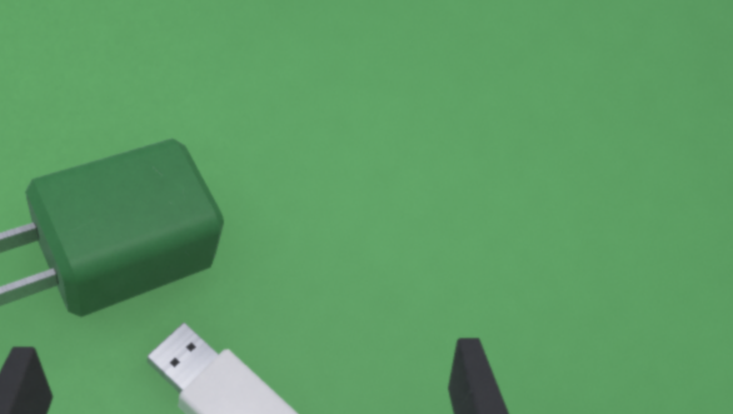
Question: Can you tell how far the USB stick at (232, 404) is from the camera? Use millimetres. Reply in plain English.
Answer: Looks like 153 millimeters.

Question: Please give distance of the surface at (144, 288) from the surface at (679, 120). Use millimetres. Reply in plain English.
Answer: My estimate is 204 millimeters.

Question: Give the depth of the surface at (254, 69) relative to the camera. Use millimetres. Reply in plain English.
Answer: Around 218 millimeters.

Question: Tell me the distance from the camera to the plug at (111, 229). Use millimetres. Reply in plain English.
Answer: Approximately 148 millimeters.

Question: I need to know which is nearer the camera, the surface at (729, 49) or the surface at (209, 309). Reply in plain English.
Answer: The closer one is the surface at (209, 309).

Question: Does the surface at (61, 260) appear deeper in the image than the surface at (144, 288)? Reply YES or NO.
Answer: NO

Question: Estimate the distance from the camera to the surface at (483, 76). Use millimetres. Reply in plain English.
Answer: 247 millimeters, roughly.

